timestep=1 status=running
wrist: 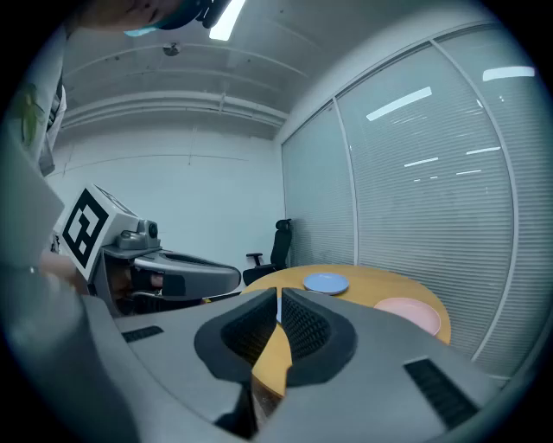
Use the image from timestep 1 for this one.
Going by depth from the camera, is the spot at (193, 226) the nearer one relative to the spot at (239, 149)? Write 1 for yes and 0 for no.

1

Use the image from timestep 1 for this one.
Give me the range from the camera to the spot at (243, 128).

Roughly 1.99 m

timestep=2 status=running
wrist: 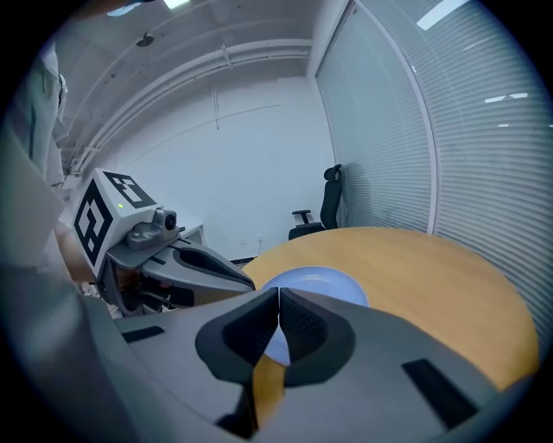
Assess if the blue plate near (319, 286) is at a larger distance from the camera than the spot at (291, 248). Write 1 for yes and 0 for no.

0

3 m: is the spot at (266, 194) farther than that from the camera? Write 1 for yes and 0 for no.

0

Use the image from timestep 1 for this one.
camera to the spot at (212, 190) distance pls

Roughly 1.75 m

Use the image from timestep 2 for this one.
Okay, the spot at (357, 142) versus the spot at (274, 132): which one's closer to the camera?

The spot at (357, 142)

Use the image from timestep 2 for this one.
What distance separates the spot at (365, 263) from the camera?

Roughly 0.40 m

